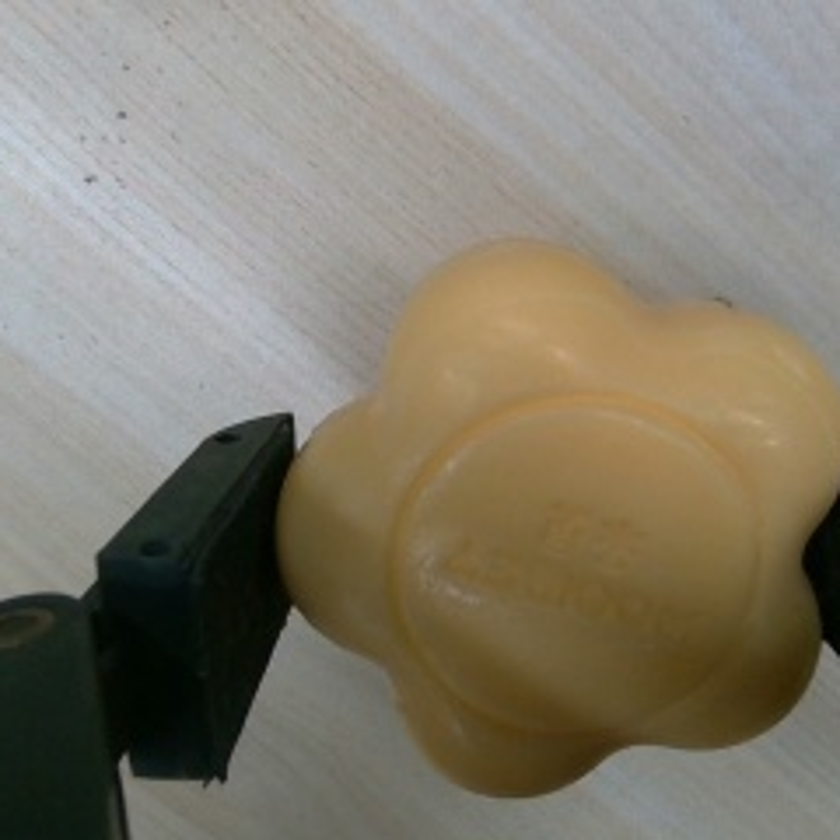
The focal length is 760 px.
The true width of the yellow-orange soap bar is 0.058 meters.
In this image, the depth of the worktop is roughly 0.132 meters.
